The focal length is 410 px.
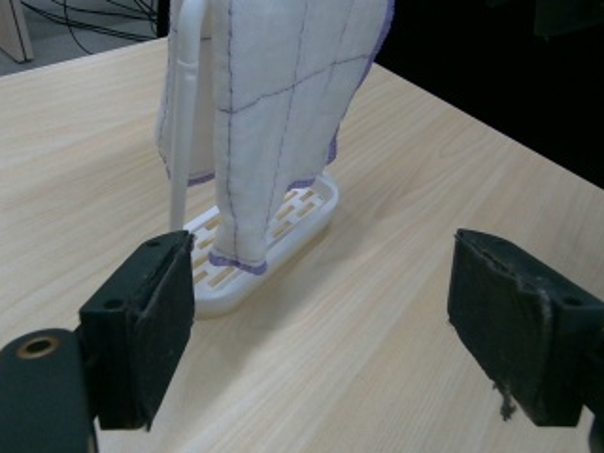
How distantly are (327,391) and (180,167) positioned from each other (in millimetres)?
159

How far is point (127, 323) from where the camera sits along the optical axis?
0.199 ft

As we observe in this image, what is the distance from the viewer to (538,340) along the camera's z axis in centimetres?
7.0

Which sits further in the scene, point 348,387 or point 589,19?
point 348,387

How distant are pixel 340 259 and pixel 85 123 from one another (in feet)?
0.82

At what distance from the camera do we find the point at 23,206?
279mm

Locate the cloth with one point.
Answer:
[287, 104]

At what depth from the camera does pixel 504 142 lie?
0.51 meters

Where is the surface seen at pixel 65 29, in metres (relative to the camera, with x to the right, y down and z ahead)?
(-0.951, -0.792, 1.607)

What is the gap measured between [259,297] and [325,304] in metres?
0.05

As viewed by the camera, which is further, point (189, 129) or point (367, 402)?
point (367, 402)

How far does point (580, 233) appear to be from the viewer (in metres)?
0.42

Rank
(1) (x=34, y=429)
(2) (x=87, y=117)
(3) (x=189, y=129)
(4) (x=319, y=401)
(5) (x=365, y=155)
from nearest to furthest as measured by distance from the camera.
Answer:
(1) (x=34, y=429) < (3) (x=189, y=129) < (4) (x=319, y=401) < (2) (x=87, y=117) < (5) (x=365, y=155)

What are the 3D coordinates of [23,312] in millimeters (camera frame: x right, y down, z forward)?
(-161, 50, 231)

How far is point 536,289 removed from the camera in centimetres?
7.1

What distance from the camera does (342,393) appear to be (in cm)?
24.7

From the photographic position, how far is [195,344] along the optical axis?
245mm

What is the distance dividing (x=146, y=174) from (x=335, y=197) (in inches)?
6.05
